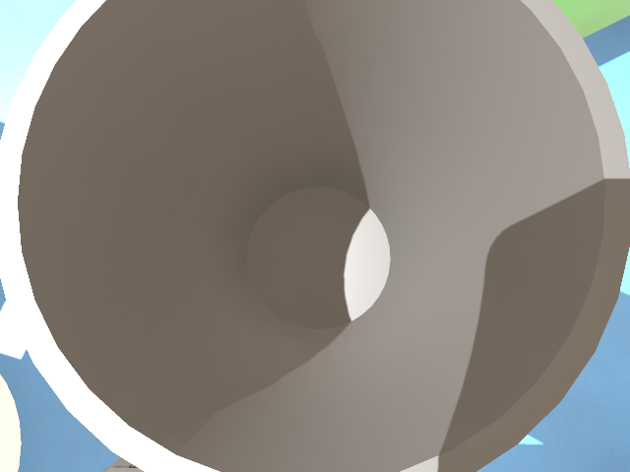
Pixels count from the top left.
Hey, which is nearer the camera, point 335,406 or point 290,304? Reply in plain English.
Point 335,406 is closer.
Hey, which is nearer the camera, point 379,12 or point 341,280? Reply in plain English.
Point 379,12 is closer.
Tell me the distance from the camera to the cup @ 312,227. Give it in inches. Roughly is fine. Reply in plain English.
That's 5 in.
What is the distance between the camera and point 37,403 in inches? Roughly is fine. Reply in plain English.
Close to 5 in.
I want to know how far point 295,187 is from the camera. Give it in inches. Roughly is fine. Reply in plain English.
Somewhere near 5 in.
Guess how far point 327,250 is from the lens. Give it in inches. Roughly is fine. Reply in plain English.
Depth: 5 in.
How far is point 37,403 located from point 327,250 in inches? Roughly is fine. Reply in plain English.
Straight line: 4 in.
